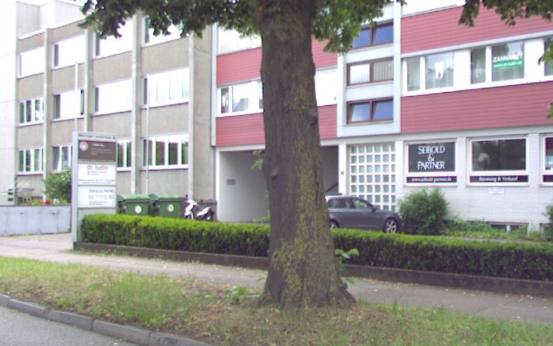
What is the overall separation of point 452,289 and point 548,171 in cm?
1290

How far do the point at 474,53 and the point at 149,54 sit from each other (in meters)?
18.2

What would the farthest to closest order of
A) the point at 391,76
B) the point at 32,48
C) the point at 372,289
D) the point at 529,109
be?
1. the point at 32,48
2. the point at 391,76
3. the point at 529,109
4. the point at 372,289

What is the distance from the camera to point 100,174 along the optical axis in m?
18.3

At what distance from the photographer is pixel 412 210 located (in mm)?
22974

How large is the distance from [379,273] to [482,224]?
12746 mm

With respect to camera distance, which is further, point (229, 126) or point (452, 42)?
point (229, 126)

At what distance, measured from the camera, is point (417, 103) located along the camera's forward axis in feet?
79.9

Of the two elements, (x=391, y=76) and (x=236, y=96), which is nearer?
(x=391, y=76)

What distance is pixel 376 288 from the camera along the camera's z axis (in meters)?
10.5

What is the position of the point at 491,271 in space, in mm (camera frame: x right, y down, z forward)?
(3361, 1494, 9996)

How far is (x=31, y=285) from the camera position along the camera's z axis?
10.5 m

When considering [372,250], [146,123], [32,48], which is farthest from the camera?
[32,48]

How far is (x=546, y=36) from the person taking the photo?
69.0 feet

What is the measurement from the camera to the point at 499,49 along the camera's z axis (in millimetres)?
22677

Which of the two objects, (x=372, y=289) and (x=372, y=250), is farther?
(x=372, y=250)

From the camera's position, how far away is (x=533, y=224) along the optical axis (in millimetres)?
21281

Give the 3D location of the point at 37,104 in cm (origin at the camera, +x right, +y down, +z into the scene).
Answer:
(-1594, -444, 4404)

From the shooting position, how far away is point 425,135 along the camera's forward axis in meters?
24.2

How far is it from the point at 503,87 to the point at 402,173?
16.4ft

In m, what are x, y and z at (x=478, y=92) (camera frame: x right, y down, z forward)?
(7.14, -2.76, 22.63)

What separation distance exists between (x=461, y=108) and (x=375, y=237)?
12687 mm

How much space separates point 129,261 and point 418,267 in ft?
26.1
